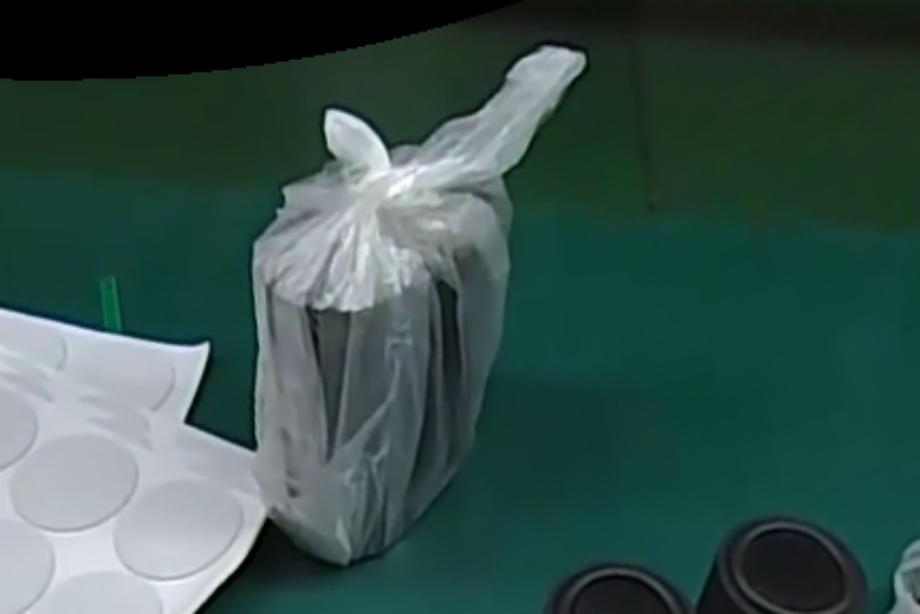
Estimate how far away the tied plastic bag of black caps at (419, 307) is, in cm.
37.6
